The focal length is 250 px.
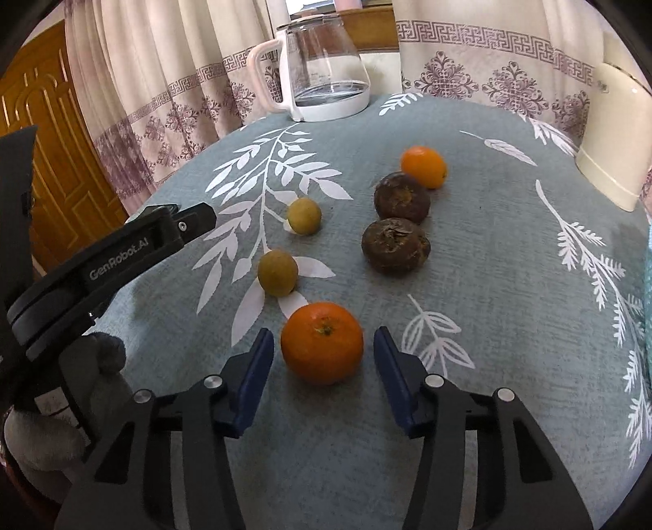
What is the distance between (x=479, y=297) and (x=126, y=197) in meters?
1.72

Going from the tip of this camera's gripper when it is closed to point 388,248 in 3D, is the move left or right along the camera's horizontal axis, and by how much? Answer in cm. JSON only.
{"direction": "right", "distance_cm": 3.6}

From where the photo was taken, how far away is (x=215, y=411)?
64 millimetres

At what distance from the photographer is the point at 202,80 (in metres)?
0.51

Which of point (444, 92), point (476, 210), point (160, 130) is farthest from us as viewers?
point (160, 130)

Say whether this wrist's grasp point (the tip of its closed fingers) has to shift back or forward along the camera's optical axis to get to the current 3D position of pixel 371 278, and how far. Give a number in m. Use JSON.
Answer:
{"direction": "forward", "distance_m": 0.022}

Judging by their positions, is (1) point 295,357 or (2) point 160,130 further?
(2) point 160,130

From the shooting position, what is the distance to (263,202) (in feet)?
0.75

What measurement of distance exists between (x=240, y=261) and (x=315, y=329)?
103mm

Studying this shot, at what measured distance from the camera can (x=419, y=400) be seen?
0.229 ft

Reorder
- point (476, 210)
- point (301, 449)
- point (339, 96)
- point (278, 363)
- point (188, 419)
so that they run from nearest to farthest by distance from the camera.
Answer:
point (188, 419)
point (301, 449)
point (278, 363)
point (476, 210)
point (339, 96)

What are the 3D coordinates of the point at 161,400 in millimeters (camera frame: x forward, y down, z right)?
(64, 45, -55)

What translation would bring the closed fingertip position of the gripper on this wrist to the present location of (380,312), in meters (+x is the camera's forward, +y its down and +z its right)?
(0.006, -0.012, 0.031)

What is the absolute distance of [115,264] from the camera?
69 millimetres

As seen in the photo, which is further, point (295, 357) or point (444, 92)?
point (444, 92)

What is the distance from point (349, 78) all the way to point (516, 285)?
1.290 feet

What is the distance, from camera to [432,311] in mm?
128

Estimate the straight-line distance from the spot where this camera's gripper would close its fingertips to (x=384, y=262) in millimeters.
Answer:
54

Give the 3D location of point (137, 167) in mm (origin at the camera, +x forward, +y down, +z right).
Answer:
(1024, -562, -1034)

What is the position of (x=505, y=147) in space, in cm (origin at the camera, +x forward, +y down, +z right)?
(22.0, -14.9, 22.2)

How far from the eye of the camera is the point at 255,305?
0.15m

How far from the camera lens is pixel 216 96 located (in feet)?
1.85

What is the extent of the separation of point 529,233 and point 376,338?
15.0cm

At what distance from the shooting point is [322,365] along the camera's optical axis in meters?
0.10

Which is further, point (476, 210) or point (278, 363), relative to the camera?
point (476, 210)

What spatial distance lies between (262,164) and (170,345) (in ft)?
0.74

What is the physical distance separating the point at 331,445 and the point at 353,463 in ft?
0.05
